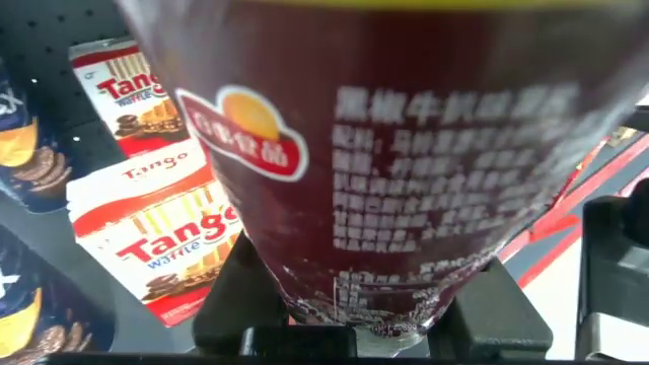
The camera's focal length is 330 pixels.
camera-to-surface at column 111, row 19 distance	26.8 cm
